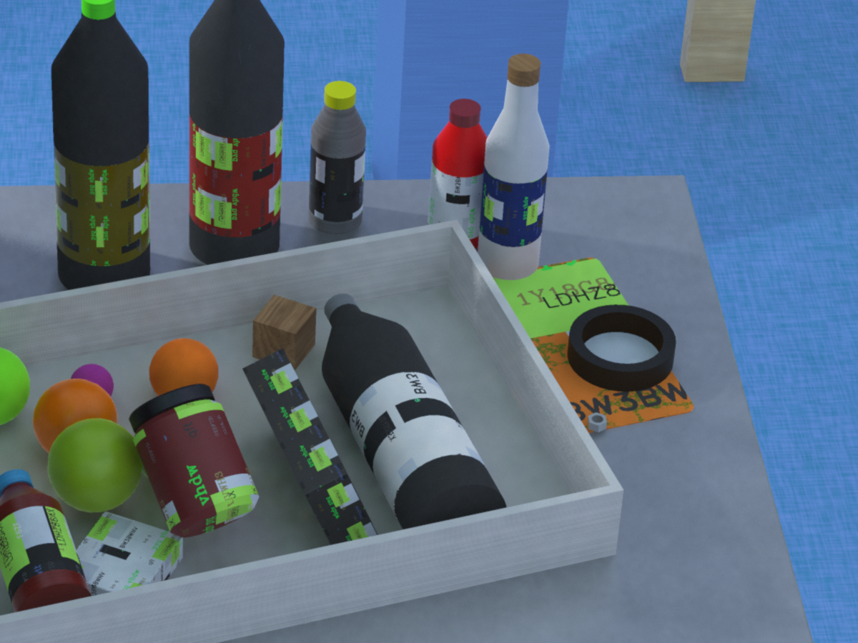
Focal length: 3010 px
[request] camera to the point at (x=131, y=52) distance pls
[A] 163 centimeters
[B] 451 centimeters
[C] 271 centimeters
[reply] [C]
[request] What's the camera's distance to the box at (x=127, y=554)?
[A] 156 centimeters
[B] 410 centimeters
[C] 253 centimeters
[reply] [C]
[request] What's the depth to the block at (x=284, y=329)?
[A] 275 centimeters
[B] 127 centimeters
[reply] [A]
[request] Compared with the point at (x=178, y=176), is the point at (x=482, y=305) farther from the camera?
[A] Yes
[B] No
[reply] [B]
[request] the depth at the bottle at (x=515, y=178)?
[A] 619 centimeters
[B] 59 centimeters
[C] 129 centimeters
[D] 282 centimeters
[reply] [D]
